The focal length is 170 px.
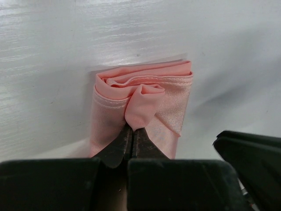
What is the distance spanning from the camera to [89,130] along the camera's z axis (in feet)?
0.460

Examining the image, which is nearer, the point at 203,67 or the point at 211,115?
the point at 203,67

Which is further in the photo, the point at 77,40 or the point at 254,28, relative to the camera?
the point at 254,28

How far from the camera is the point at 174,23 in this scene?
0.124 metres

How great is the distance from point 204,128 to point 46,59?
179 millimetres

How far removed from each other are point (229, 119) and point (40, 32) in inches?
8.70

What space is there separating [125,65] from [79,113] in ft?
0.162

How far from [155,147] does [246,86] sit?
165mm

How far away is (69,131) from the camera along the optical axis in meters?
0.134

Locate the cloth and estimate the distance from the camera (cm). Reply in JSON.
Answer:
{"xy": [142, 106], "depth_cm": 12.1}

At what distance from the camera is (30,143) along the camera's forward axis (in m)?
0.125

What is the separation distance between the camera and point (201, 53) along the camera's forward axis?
0.486 feet

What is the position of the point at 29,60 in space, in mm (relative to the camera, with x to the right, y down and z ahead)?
(-65, -28, 99)

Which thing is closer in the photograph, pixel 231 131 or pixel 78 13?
pixel 78 13

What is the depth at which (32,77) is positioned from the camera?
0.341ft

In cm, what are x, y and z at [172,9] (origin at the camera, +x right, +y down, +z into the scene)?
(2.1, -6.8, 11.9)

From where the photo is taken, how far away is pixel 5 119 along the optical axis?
110 millimetres

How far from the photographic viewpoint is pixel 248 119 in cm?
24.2
